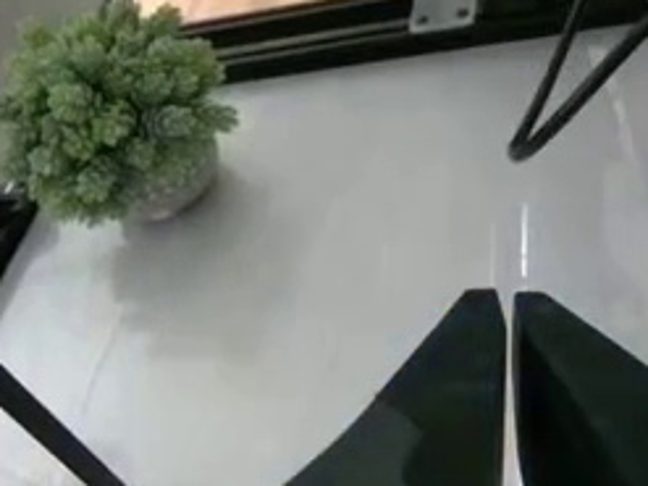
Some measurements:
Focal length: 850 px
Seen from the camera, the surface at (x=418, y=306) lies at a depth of 49.4 cm.
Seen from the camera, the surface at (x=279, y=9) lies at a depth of 71.9 cm.
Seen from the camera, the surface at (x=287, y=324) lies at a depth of 51.9 cm.
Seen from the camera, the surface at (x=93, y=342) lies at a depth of 56.5 cm.
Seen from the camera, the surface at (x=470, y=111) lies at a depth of 58.7 cm.
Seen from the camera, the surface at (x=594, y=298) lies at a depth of 45.4 cm.
